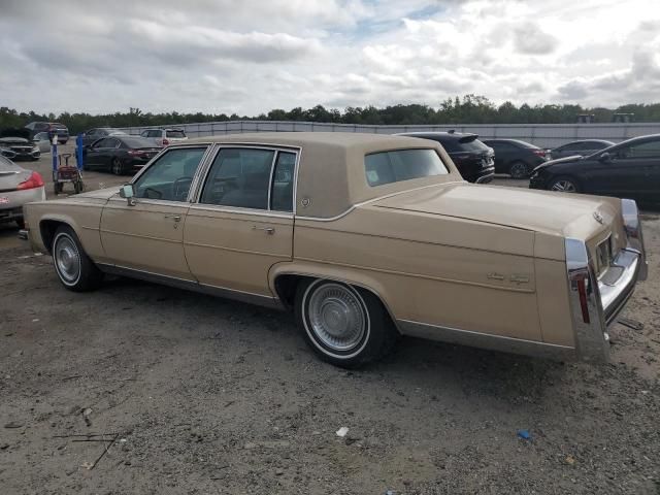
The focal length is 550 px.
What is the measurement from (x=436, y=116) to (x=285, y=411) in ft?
211

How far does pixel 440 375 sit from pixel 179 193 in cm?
252

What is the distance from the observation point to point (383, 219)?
11.0 feet

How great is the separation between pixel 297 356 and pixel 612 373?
215 centimetres

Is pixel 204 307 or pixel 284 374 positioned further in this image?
pixel 204 307

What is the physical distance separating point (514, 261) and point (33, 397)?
10.0 feet

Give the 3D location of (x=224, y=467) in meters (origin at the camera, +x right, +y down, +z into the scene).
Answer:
(-0.53, 1.10, 2.74)

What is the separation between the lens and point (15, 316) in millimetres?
5023

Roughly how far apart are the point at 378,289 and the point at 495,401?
3.24 feet

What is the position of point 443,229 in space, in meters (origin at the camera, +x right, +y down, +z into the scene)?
(0.65, -0.10, 3.11)

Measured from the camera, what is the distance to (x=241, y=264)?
4.02 metres

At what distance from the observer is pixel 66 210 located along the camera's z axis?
17.8ft

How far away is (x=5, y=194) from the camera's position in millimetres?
8219

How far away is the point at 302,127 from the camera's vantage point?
1458 inches

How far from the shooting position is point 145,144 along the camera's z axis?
19.0 meters

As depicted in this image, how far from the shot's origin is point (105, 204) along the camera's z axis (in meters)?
5.06

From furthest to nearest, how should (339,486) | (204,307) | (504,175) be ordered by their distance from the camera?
(504,175), (204,307), (339,486)

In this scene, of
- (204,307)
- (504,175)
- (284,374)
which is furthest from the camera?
(504,175)

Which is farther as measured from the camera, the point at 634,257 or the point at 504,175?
the point at 504,175

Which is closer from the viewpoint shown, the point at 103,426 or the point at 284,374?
the point at 103,426

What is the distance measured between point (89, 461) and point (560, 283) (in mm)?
2570

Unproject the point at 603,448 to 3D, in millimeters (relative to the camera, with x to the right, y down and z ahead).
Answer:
(1423, 1042, 2850)

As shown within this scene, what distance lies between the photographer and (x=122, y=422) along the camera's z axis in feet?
10.4
